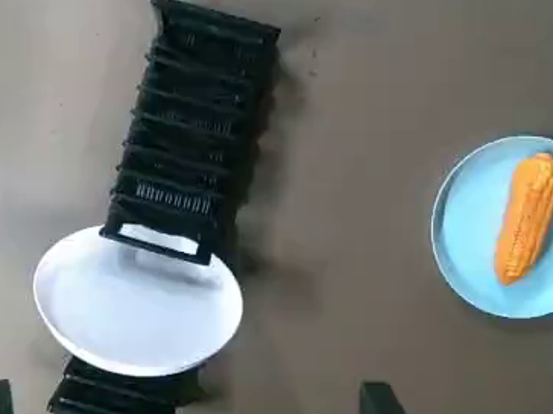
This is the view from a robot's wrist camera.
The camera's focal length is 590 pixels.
Gust hitting the plate at column 471, row 197 on its centre-facing side: would it move left or right in the photo?
right

If x were measured rightward from the left edge, which of the corn at column 535, row 182 and the image centre would have the higher x, the centre or the object?
the object

Seen through the back of a slide of this image, which side holds the dish rack at column 184, row 172, left or right?
right

